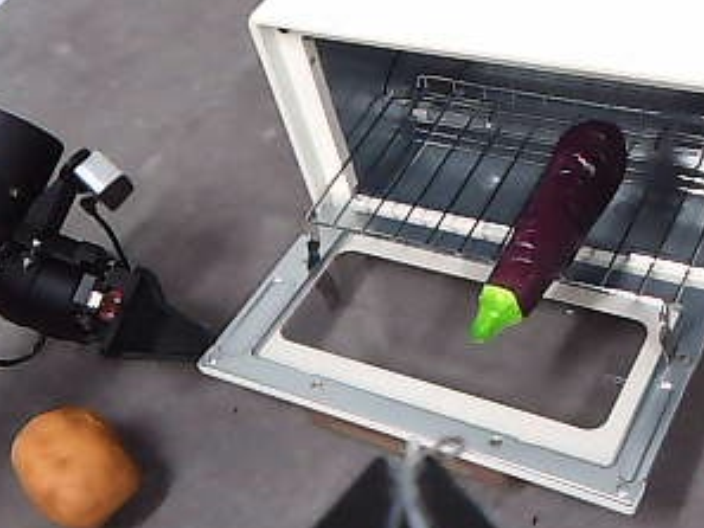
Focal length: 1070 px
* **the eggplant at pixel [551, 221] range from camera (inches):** 24
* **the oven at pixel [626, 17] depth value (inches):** 23
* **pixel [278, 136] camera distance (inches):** 35
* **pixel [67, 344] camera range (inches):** 31
